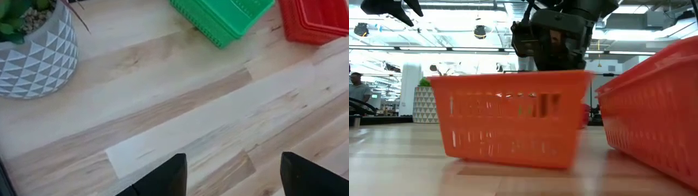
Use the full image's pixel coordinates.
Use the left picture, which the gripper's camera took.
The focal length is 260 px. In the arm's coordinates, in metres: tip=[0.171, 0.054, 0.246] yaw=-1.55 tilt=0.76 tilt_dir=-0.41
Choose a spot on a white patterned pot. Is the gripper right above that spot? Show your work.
White patterned pot: pixel (14, 46)
Spot straight below the gripper: (147, 194)
Offset right in the picture ≈ -0.145 m
Offset up in the picture ≈ 0.121 m
Picture right, in the arm's axes = (cos(yaw), sin(yaw)) = (cos(-1.55), sin(-1.55)) = (0.021, -1.000)
Picture up, in the arm's axes = (-sin(yaw), cos(yaw)) = (1.000, 0.021)
Move = offset right × picture right + offset up × picture up = -0.145 × (0.021, -1.000) + 0.121 × (1.000, 0.021) = (0.118, 0.148) m
Target = tip + move = (0.171, 0.054) + (0.118, 0.148) = (0.289, 0.202) m
Distance to move = √(0.118² + 0.148²) = 0.189 m
Lined up (within 0.02 m)? 0.189 ≥ 0.02, so no
